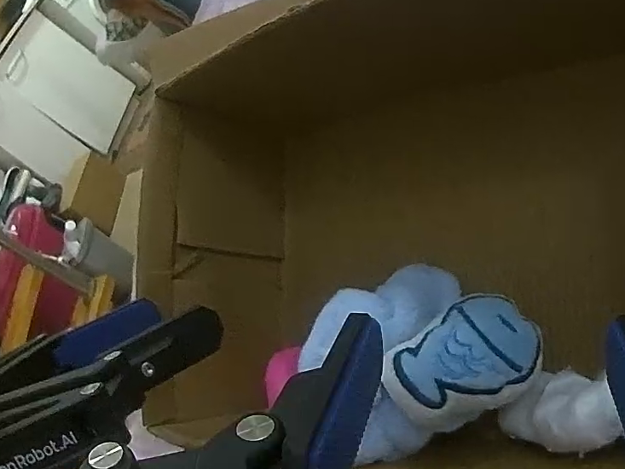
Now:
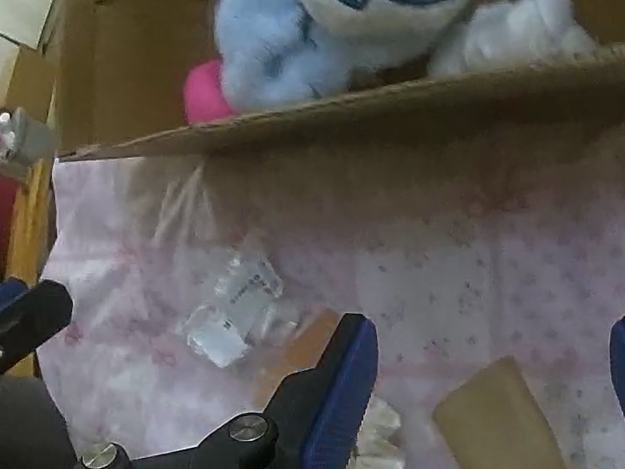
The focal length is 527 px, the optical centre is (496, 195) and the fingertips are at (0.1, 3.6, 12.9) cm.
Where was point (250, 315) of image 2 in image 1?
out of view
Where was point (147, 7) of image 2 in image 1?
[222, 276]
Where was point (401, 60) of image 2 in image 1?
[476, 416]
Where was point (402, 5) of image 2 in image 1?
[476, 395]
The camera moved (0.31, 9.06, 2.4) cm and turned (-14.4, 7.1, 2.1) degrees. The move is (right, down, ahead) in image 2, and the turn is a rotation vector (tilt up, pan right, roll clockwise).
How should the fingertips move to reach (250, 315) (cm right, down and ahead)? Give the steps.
Same point in image 1: out of view, so can't triangulate
Estimated depth ≈ 20.7 cm
Right of the camera ≈ -10.7 cm
Down from the camera ≈ 5.2 cm
Offset = (right, down, depth) - fingertips = (-10.7, 5.2, 20.7) - (0.1, 3.6, 12.9) = (-10.8, 1.6, 7.8) cm
Would the fingertips close on that exact spot? no
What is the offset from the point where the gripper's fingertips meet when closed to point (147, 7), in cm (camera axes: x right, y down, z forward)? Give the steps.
Same point in image 1: (222, 276)
Lens distortion: too large to triangulate
Estimated depth ≈ 23.1 cm
Right of the camera ≈ -19.3 cm
Down from the camera ≈ -10.4 cm
Offset = (right, down, depth) - fingertips = (-19.3, -10.4, 23.1) - (0.1, 3.6, 12.9) = (-19.4, -14.0, 10.2) cm
Would the fingertips close on that exact spot? no
